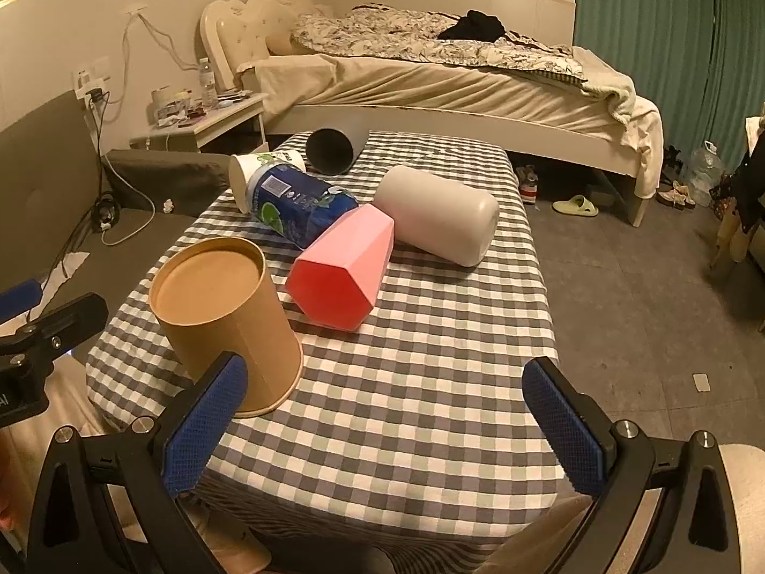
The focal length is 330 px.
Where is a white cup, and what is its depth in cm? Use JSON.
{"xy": [440, 214], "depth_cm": 27.1}
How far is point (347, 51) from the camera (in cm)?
127.9
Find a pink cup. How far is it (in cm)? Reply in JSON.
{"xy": [344, 265], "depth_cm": 21.1}
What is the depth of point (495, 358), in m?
0.22
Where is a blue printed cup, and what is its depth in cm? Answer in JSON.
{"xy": [301, 208], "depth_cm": 27.1}
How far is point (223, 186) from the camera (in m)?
0.72
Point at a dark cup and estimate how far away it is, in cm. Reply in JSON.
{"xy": [331, 149], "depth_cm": 43.6}
